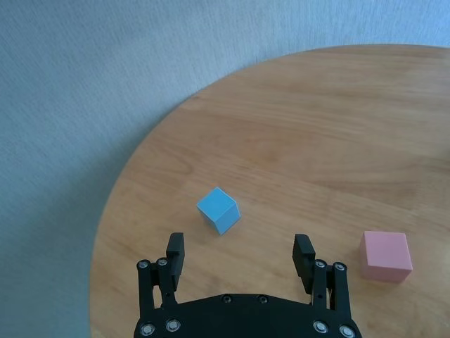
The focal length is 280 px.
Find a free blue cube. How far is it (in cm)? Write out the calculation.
Position in the image: (219, 209)
Endpoints: (206, 196), (233, 223)
Apparent span = sqrt((233 - 206)^2 + (223 - 196)^2) = 38 px
Physical span ≈ 4.1 cm
Distance = focal length * physical span / apparent span = 280 * 4.1 / 38 = 30.2 cm
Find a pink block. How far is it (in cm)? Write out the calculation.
Position in the image: (384, 251)
Endpoints: (386, 232), (386, 281)
Apparent span = 281 - 232 = 49 px
Physical span ≈ 4.0 cm
Distance = focal length * physical span / apparent span = 280 * 4.0 / 49 = 22.9 cm
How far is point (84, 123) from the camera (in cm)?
40.8
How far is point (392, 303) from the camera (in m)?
0.217
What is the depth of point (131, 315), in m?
0.256
